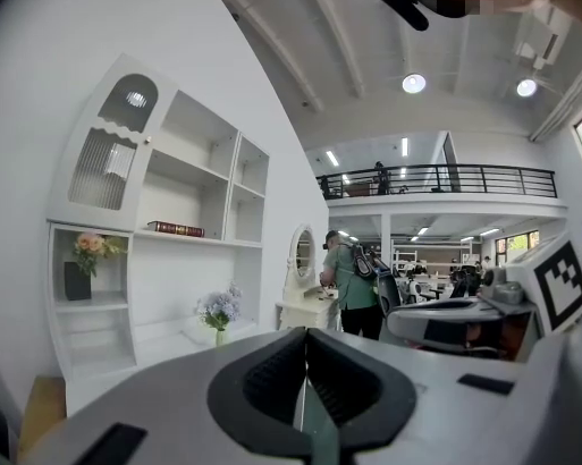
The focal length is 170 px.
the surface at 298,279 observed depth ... 187.1 centimeters
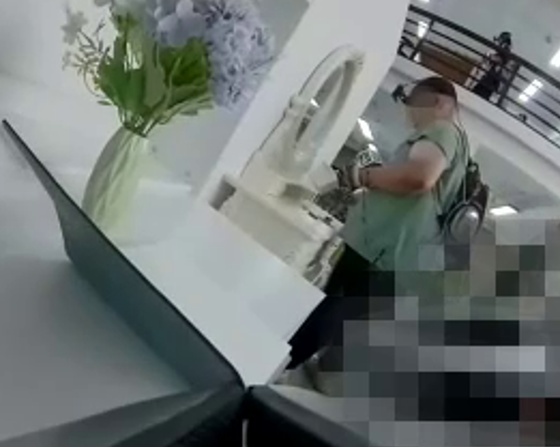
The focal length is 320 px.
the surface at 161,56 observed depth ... 26.3 centimeters
